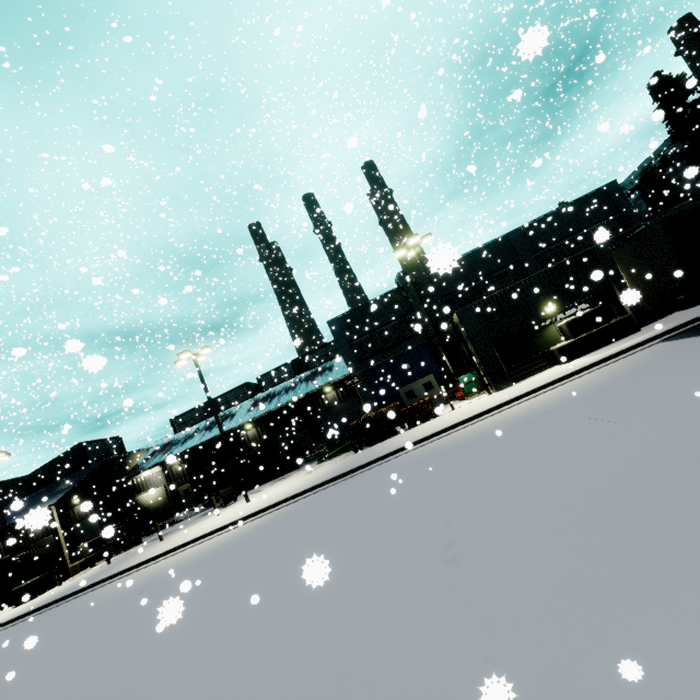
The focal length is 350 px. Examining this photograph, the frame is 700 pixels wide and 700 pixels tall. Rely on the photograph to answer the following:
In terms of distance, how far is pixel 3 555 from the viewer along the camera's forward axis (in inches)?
1326

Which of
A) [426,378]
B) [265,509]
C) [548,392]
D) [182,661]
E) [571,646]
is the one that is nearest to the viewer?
[571,646]

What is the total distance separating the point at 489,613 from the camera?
3688mm

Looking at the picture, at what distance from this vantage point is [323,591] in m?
5.91

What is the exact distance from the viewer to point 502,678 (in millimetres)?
1794

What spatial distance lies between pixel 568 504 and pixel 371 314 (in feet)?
80.6

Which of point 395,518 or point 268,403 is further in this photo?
point 268,403

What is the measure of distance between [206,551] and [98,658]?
20.4 feet

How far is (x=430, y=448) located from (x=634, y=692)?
11.4m

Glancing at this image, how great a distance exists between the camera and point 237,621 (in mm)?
6227

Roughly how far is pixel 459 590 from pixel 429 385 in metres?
24.0

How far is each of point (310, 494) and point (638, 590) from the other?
45.0 ft

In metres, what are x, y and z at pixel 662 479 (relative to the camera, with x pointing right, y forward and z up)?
(4.16, 4.66, -1.73)

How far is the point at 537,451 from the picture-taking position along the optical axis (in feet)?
26.0

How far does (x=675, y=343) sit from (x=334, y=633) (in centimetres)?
1458

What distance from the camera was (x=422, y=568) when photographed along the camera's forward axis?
517cm

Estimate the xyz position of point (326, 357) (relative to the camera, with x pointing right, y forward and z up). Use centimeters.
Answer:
(-269, 4006, -81)

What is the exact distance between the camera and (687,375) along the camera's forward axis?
8391mm

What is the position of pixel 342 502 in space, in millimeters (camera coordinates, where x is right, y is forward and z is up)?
(-233, 11477, -5003)

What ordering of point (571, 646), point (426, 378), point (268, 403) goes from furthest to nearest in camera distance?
point (268, 403) → point (426, 378) → point (571, 646)

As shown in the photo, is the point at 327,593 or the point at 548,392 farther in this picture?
the point at 548,392

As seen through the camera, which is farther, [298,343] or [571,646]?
[298,343]

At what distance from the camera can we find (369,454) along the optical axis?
17797 mm
